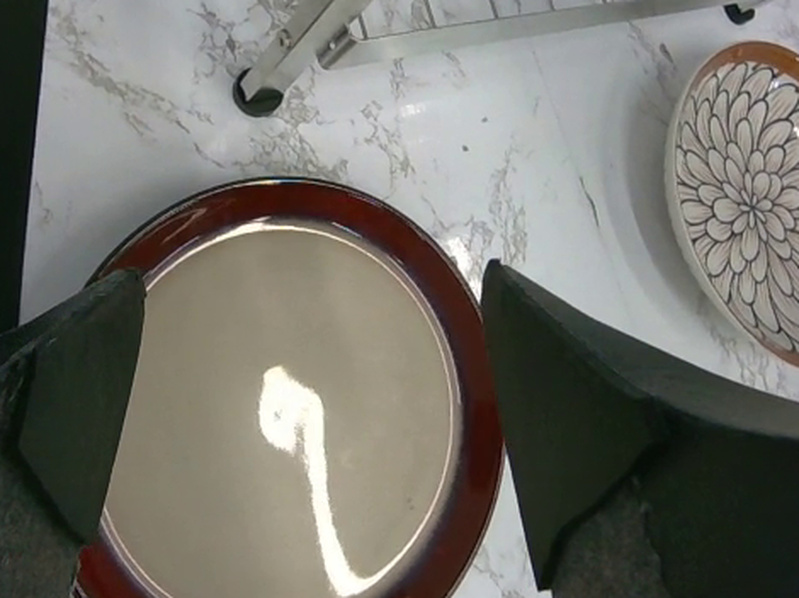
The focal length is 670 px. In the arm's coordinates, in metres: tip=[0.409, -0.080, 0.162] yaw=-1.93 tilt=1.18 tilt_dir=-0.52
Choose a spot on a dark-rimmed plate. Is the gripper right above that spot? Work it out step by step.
Dark-rimmed plate: pixel (291, 471)
Spot straight below the gripper: (194, 332)
Error right in the picture ≈ 0.046 m
Error up in the picture ≈ -0.057 m
Picture right, in the arm's axes = (cos(yaw), sin(yaw)) = (cos(-1.93), sin(-1.93)) = (-0.352, -0.936)
Picture up, in the arm's axes = (-sin(yaw), cos(yaw)) = (0.936, -0.352)
Move = error right · picture right + error up · picture up = 0.046 · (-0.352, -0.936) + (-0.057) · (0.936, -0.352) = (-0.070, -0.023) m
Goal = tip + move = (0.409, -0.080) + (-0.070, -0.023) = (0.339, -0.103) m
Length of the move = √((-0.070)² + (-0.023)²) = 0.074 m
Lined up (within 0.02 m)? 0.074 ≥ 0.02, so no
